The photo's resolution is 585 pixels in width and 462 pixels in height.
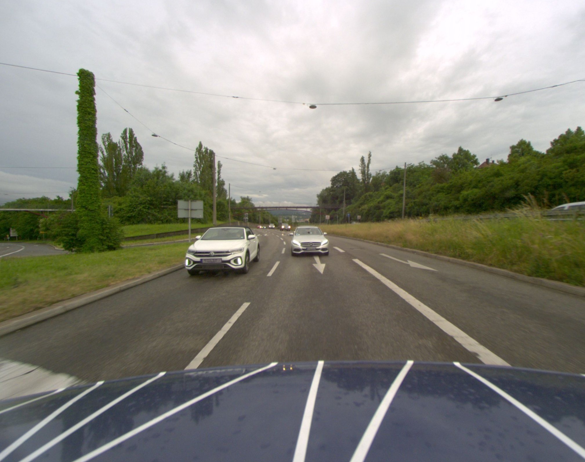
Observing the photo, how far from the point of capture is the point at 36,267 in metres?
12.9

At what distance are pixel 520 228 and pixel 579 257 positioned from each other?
3928 mm

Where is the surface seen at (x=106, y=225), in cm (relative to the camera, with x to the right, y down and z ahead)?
(-1220, -40, 1928)

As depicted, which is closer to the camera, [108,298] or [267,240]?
[108,298]

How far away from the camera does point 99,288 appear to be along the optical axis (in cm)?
738

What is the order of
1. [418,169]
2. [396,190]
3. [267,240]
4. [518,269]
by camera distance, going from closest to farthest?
[518,269] < [267,240] < [396,190] < [418,169]

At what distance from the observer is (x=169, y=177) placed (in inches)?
1869

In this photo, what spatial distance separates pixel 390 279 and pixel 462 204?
34579 mm

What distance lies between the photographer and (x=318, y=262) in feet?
37.1

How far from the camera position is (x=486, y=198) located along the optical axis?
3080 cm

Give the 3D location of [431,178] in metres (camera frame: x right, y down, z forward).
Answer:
(32.46, -12.22, 57.59)

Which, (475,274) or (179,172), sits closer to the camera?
(475,274)

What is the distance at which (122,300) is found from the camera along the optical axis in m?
6.63

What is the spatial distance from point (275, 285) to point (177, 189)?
39.6 m

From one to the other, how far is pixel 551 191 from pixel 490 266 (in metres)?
24.1

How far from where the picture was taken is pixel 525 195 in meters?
25.1

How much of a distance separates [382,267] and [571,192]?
2373 cm

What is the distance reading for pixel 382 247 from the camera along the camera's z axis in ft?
56.2

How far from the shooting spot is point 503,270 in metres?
7.10

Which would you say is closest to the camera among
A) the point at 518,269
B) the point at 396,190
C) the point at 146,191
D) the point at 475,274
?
the point at 518,269

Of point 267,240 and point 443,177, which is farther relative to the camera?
point 443,177

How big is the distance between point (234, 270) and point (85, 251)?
15735 millimetres

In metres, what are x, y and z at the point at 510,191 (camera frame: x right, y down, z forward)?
(24.37, -4.41, 26.61)
